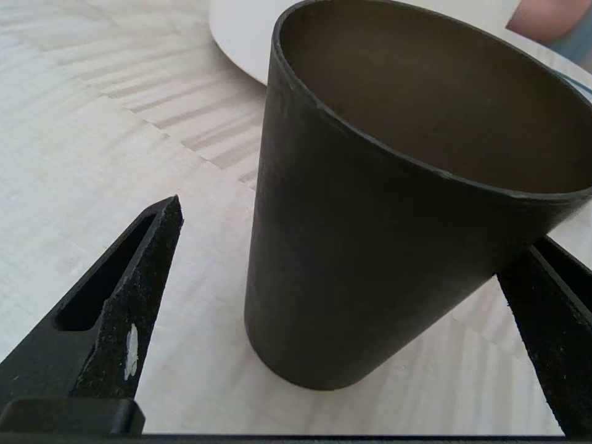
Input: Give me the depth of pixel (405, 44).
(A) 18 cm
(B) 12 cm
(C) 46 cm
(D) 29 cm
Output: B
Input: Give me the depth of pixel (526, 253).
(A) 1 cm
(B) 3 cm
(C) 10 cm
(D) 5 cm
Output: C
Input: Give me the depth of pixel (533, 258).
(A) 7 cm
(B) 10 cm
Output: B
